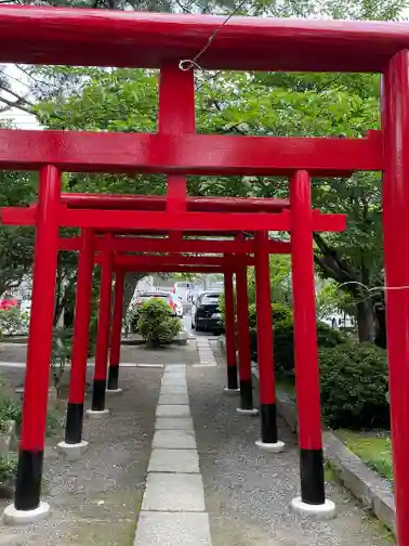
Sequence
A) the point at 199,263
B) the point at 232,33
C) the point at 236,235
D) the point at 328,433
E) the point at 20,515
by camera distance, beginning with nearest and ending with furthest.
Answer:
the point at 232,33 → the point at 20,515 → the point at 328,433 → the point at 236,235 → the point at 199,263

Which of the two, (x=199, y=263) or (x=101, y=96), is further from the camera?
(x=199, y=263)

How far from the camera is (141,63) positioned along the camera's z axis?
2.86 m

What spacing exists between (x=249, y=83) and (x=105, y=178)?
2521mm

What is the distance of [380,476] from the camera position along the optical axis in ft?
16.4

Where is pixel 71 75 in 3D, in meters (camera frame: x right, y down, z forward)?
(-2.29, -3.39, 9.56)

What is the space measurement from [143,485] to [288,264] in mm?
10008

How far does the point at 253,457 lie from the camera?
636 centimetres

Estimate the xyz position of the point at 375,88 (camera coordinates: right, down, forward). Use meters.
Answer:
(2.30, -2.47, 7.60)

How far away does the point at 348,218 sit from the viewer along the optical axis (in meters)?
7.52

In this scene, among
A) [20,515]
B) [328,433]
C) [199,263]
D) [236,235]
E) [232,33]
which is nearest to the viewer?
[232,33]

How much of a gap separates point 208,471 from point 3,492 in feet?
7.00

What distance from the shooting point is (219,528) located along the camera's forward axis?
4.31m

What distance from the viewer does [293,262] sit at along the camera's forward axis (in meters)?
4.81

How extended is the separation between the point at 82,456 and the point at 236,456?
1.85 meters

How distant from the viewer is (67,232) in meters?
9.60

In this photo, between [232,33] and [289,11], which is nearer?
[232,33]

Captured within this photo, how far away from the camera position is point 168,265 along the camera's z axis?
32.8 feet

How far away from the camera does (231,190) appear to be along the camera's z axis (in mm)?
7601

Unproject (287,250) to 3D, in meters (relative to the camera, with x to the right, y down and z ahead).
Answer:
(1.00, -0.26, 6.68)

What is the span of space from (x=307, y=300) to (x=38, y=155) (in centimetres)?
272

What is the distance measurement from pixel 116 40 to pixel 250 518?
379 cm

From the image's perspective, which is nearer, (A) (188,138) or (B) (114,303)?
(A) (188,138)
